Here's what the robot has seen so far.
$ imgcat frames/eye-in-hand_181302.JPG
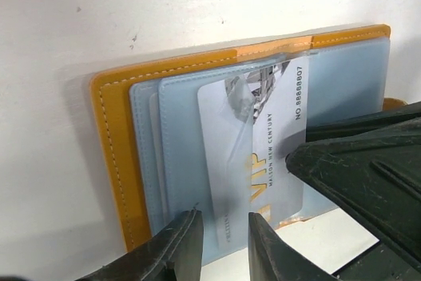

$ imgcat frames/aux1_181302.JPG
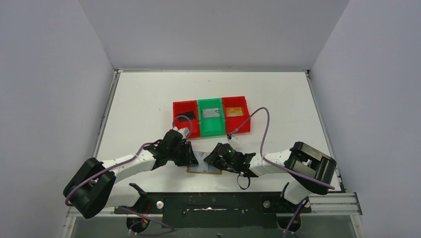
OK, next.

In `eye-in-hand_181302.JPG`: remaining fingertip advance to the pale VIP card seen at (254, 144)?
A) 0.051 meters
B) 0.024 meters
B) 0.024 meters

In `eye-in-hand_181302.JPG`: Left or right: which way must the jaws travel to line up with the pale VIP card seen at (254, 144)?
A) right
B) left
A) right

